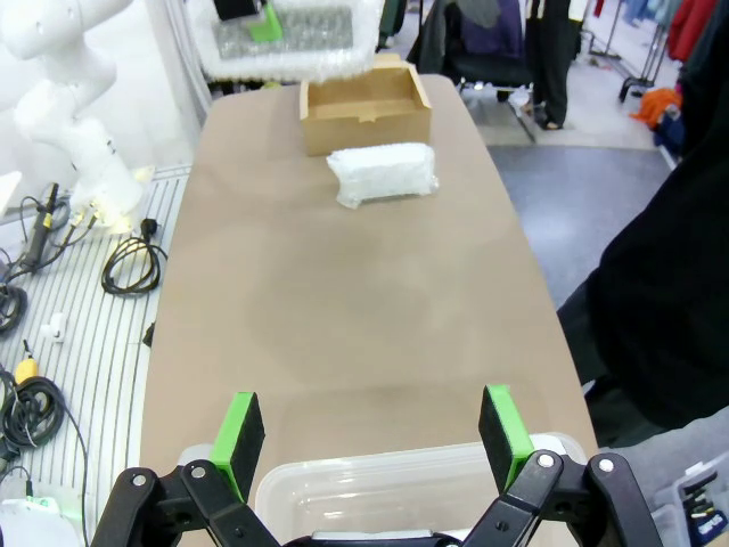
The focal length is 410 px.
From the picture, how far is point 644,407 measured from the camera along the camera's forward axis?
600 millimetres

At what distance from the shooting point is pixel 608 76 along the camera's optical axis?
287.0 cm

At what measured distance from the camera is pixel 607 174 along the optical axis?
2.128 metres

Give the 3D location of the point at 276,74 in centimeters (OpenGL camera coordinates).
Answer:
(-7.1, 16.6, -29.9)

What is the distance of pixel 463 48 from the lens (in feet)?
7.063

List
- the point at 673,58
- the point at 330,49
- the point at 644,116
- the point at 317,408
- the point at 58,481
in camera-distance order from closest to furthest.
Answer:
the point at 330,49 < the point at 317,408 < the point at 58,481 < the point at 673,58 < the point at 644,116

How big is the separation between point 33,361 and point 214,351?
492 millimetres

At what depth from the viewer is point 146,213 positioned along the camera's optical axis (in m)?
0.899

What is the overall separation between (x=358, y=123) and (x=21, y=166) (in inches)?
79.37

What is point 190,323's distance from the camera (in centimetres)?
57.7

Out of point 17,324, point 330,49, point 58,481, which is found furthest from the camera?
point 17,324

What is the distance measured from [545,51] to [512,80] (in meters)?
0.309

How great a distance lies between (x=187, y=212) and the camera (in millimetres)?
708

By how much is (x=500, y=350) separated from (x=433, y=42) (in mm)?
2077

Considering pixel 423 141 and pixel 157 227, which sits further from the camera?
pixel 157 227

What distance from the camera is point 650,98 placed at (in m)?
2.292

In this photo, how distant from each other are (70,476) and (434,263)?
0.735 m

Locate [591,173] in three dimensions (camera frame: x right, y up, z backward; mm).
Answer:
(1325, 637, -2130)

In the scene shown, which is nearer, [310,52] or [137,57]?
[310,52]

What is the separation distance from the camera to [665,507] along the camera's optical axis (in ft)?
3.204

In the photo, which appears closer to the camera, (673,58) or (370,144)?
(370,144)

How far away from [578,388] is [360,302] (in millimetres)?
327

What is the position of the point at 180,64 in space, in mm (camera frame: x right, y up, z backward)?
(-935, 1106, -1763)
